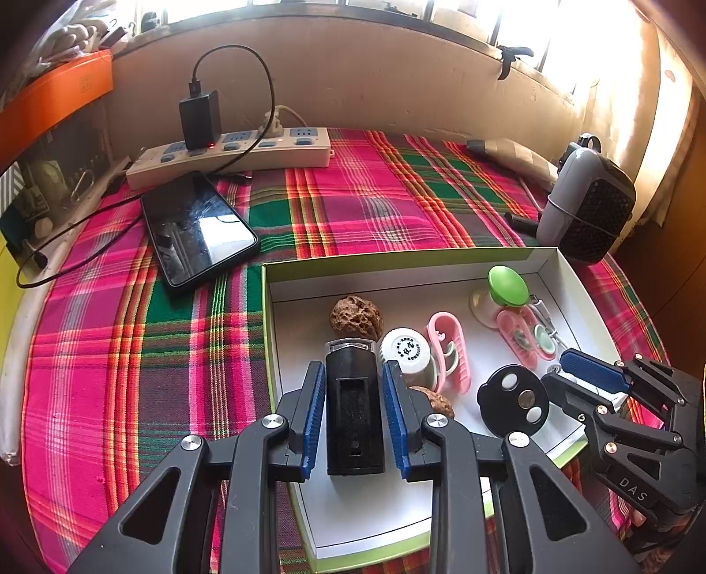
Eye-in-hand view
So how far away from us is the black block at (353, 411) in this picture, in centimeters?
Around 11.2 cm.
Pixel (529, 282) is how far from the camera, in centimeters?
20.8 cm or so.
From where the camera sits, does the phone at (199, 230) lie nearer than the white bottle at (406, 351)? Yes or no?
no
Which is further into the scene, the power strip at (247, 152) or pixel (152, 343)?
The power strip at (247, 152) sits farther back.
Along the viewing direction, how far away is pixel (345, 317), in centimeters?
It's 13.8 cm away.
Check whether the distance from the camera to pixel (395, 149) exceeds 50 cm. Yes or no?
no
